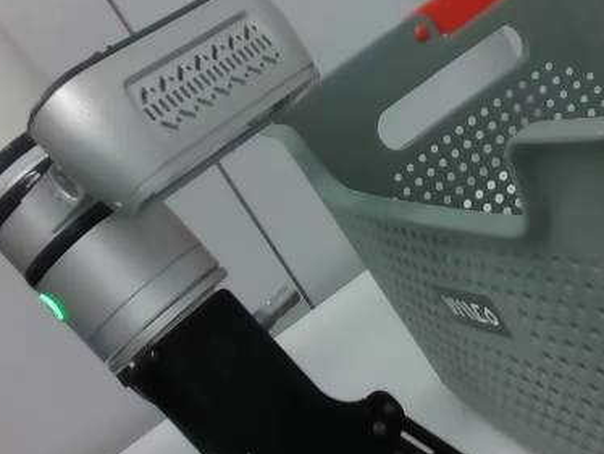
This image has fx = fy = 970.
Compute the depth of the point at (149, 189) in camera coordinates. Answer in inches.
12.9in
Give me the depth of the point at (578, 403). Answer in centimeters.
37.8cm
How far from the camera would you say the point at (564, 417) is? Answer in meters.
0.401m
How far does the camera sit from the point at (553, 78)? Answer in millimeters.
610mm
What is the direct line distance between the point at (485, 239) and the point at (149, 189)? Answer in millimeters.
117mm
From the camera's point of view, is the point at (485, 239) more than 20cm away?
yes
